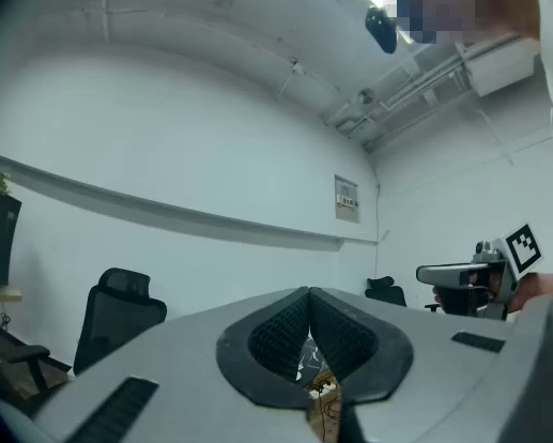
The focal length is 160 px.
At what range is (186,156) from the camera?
111.5 cm

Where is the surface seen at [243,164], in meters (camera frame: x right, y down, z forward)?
(-0.282, -0.468, 1.291)

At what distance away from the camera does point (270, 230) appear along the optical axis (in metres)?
1.44

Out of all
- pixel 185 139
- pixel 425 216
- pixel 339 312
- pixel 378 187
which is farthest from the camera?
pixel 378 187

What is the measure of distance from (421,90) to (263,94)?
1.95 meters

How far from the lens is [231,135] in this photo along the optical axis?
128.5cm

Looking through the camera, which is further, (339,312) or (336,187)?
(336,187)

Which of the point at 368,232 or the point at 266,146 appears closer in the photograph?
the point at 266,146

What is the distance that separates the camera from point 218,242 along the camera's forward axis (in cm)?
125.1

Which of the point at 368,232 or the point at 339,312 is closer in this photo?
the point at 339,312

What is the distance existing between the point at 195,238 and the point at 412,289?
88.17 inches

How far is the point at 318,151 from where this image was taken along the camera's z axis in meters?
1.69

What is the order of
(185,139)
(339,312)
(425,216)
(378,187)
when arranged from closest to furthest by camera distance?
(339,312)
(185,139)
(425,216)
(378,187)

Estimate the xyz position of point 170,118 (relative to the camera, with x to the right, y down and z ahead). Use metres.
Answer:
(-0.896, -0.814, 1.088)

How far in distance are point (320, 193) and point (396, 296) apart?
1.49 metres

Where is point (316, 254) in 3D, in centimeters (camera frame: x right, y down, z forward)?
(39.7, 33.8, 159.7)

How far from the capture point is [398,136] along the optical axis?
1813 millimetres

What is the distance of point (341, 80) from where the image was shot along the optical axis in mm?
1322

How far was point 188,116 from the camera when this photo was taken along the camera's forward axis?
3.784 ft

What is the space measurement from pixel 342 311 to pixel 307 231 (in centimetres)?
139.6

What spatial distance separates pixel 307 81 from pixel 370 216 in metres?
1.85

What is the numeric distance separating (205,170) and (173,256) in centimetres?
66.6

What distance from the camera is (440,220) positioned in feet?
4.06
